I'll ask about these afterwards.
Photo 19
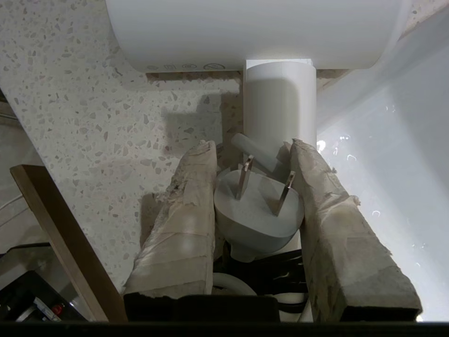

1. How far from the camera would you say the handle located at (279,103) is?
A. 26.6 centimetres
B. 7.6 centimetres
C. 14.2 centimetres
C
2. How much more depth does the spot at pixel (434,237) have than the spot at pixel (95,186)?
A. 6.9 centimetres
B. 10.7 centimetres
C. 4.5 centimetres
B
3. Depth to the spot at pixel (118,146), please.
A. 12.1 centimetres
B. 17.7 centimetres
B
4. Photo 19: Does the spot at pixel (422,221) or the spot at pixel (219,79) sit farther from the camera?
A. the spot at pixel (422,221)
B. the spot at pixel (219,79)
A
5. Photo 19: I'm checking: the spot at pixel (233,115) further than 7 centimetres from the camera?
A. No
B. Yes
B
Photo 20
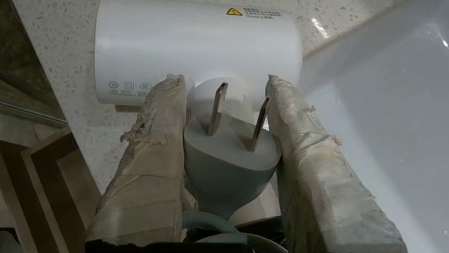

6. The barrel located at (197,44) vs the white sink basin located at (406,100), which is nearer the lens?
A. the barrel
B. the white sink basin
A
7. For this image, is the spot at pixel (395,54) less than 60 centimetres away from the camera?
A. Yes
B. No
A
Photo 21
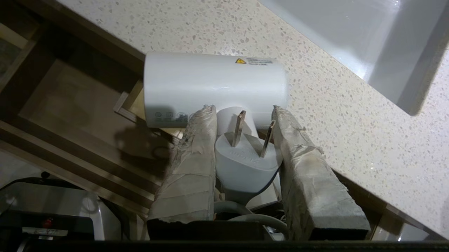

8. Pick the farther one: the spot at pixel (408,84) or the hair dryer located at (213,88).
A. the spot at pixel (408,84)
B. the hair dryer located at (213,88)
A
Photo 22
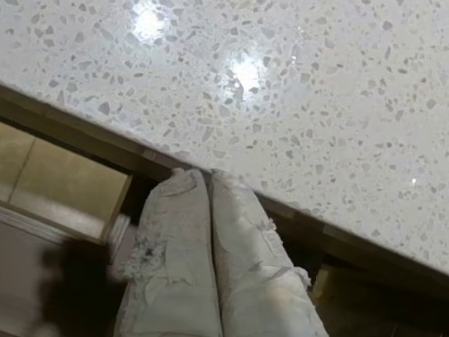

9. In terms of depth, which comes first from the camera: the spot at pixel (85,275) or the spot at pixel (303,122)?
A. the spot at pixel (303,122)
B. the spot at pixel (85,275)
A
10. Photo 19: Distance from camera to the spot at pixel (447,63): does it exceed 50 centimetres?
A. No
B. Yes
A
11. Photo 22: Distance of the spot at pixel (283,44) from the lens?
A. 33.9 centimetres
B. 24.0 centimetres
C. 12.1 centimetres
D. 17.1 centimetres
B
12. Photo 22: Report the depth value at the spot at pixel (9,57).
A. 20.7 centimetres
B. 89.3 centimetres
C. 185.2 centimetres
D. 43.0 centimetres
A
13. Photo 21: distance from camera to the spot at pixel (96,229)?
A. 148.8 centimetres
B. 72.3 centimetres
B
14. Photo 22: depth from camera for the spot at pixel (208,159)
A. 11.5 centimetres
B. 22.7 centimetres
B
